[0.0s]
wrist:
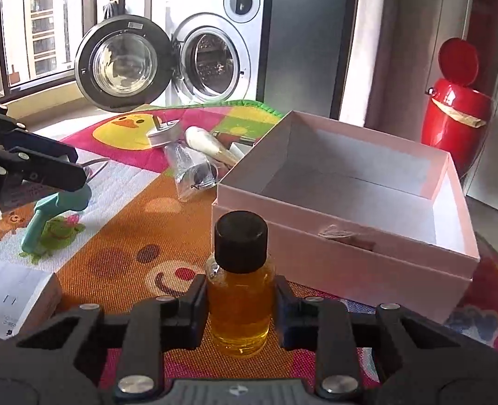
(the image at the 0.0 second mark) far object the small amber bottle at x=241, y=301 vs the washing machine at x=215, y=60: the washing machine
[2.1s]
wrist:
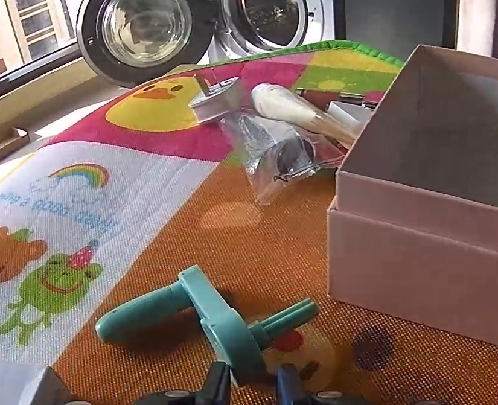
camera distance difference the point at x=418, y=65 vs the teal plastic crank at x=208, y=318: 14.7 cm
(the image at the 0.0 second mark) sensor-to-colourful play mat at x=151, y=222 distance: 31.4 cm
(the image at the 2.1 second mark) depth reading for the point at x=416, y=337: 18.2 cm
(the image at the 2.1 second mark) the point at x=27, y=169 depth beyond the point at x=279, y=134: 7.3 cm
